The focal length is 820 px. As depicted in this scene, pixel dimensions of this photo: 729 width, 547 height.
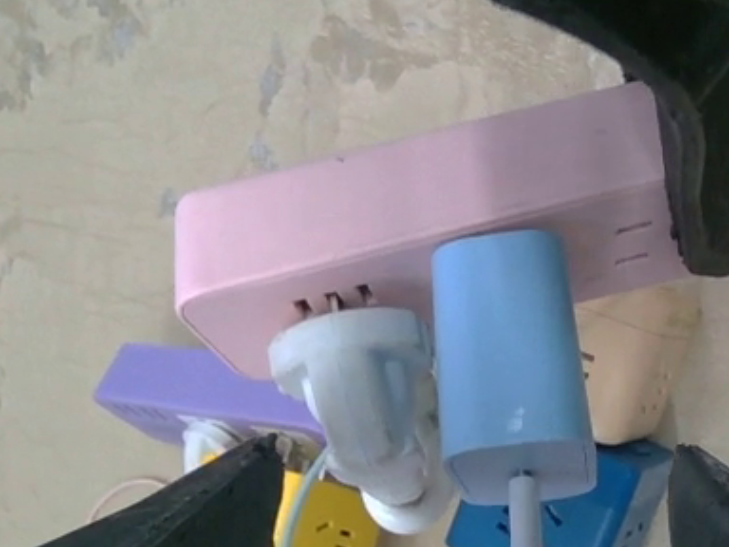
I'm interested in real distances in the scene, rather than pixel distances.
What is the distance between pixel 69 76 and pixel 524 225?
45.5 cm

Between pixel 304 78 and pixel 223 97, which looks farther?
pixel 223 97

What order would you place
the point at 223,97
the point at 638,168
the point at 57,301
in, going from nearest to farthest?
the point at 638,168, the point at 223,97, the point at 57,301

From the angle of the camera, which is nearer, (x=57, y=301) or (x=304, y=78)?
(x=304, y=78)

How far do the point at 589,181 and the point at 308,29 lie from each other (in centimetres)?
31.1

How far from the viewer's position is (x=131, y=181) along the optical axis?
1.658 ft

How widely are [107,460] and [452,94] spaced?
0.959ft

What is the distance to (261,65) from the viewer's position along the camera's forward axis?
454 millimetres

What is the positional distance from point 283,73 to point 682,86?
36.4 cm

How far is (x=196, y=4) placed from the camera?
1.593 feet

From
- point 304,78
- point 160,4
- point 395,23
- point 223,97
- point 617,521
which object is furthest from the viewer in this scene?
point 160,4

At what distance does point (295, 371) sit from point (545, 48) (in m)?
0.246

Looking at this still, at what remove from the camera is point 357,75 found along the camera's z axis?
0.416m

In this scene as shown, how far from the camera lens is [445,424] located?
0.141 metres

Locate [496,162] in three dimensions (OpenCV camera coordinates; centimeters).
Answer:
(2.6, -2.2, 15.9)

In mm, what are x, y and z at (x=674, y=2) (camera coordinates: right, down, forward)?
(36, -32, 92)

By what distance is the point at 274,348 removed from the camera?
16.6 cm

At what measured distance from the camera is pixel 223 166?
1.521 ft

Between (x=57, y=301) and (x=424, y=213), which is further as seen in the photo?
(x=57, y=301)

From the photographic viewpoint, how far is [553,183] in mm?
154

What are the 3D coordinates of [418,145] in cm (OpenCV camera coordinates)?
(1.2, -2.5, 16.6)

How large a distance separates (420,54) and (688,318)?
0.603ft

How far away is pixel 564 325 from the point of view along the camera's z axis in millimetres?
141
